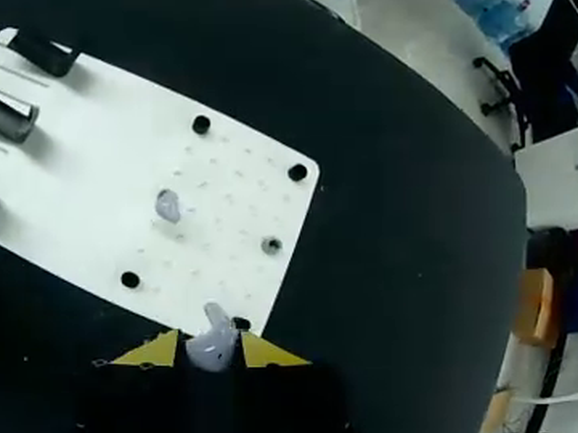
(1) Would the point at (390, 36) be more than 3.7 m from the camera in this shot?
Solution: no
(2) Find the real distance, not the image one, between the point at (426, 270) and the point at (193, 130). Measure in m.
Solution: Around 0.256 m.
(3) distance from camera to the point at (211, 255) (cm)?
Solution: I'd estimate 22.7 cm.
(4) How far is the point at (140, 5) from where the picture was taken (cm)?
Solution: It's roughly 23.9 cm from the lens.
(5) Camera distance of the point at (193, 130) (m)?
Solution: Roughly 0.233 m.
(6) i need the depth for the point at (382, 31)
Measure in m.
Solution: 1.540 m or so.
